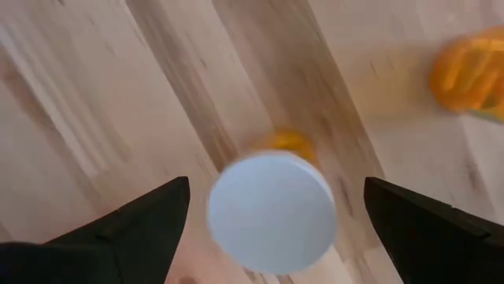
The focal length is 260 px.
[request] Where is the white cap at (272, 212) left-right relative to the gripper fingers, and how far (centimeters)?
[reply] 0.5 centimetres left
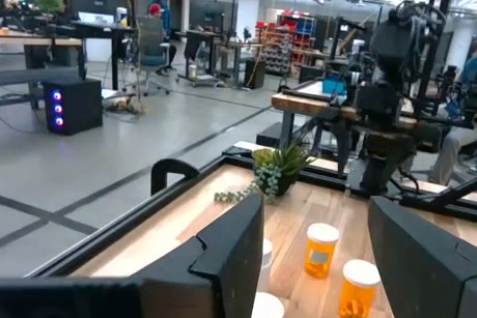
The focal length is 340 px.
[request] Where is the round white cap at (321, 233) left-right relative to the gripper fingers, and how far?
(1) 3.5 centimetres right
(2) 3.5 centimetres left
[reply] 1
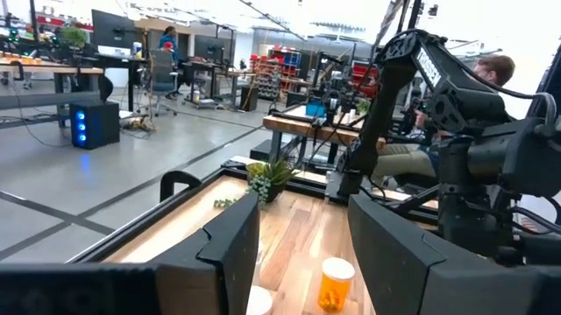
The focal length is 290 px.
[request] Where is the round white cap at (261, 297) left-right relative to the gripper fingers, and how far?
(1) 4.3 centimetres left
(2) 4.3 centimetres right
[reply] 1
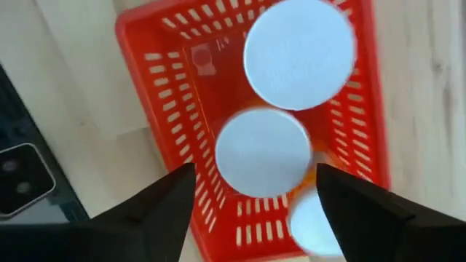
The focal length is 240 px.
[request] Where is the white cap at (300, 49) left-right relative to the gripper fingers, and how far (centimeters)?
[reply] 1.6 centimetres right
